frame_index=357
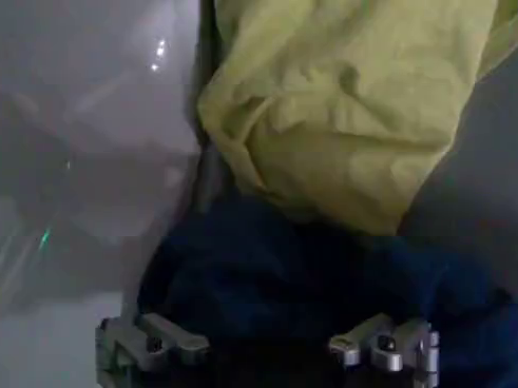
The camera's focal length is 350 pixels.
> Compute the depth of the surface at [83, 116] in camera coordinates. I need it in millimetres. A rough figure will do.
Somewhere near 150 millimeters.
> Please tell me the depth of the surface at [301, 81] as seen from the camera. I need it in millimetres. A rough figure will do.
It's roughly 169 millimeters from the lens.
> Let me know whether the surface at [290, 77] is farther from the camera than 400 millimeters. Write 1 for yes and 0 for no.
0
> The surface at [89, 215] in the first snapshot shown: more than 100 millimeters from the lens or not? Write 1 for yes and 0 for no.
1
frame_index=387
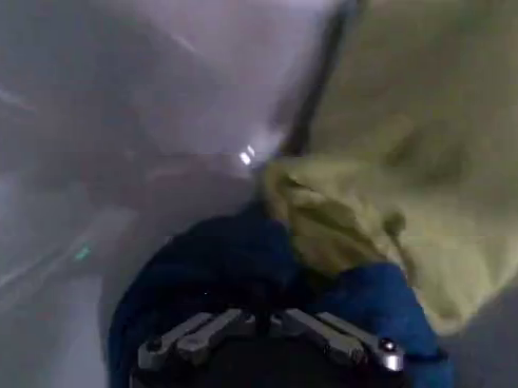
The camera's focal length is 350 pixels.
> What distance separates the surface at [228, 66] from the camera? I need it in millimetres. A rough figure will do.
Approximately 188 millimeters.
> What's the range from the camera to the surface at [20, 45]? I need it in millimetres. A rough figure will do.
The depth is 137 millimeters.
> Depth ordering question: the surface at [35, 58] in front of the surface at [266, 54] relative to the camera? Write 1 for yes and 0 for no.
1
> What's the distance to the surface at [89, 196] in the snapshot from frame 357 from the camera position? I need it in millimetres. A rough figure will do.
Roughly 160 millimeters from the viewpoint.
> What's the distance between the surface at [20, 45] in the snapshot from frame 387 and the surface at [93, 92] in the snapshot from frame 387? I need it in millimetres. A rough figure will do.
32 millimeters
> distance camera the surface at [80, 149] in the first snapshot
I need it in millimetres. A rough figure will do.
That's 152 millimeters.
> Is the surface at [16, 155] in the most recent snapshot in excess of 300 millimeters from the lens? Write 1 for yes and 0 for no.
0
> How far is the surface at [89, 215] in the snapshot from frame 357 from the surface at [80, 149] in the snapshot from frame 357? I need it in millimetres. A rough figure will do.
Estimated: 32 millimeters.
